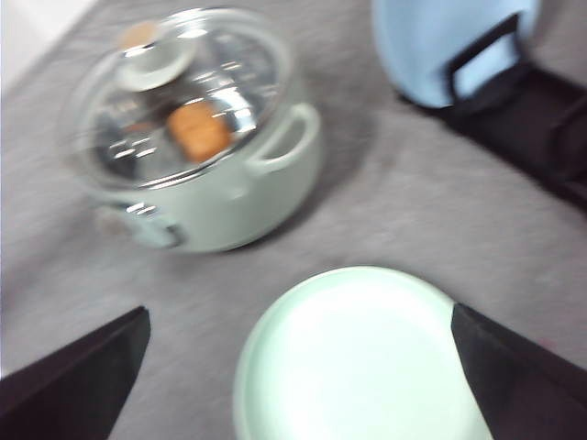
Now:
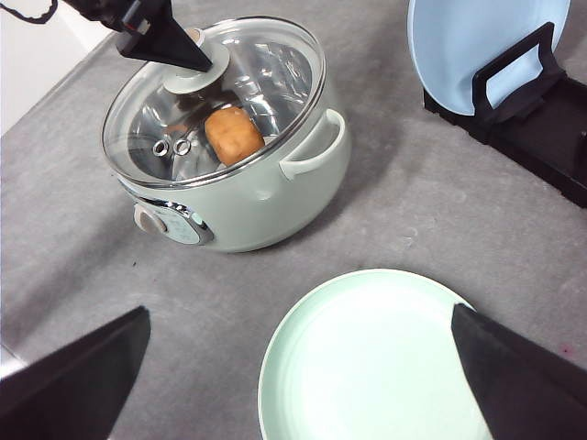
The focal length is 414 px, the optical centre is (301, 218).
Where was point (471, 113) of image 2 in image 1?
[443, 104]
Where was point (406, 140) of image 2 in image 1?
[381, 133]
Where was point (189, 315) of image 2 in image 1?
[163, 321]
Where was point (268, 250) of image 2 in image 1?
[243, 250]
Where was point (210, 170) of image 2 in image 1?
[179, 169]
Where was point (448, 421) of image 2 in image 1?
[430, 419]
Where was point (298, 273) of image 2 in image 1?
[275, 273]
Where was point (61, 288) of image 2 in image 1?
[27, 296]
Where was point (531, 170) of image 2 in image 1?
[506, 162]
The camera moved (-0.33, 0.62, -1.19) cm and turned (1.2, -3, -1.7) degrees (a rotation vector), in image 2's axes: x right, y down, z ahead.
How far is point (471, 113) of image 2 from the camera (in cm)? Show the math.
Match in image 1: (443, 104)
Lens distortion: small
With the camera's turn undone = (443, 104) rotated by (-1.2, 3, 1.7) degrees = (470, 116)
Shift in y = 116 − 113 = 3 px, too small to triangulate
Depth ≈ 44.9 cm
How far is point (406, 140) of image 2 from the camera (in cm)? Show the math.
Match in image 1: (381, 133)
Lens distortion: small
With the camera's turn undone = (381, 133) rotated by (-1.2, 3, 1.7) degrees = (406, 144)
Shift in y = 144 − 140 = 4 px, too small to triangulate
Depth ≈ 49.3 cm
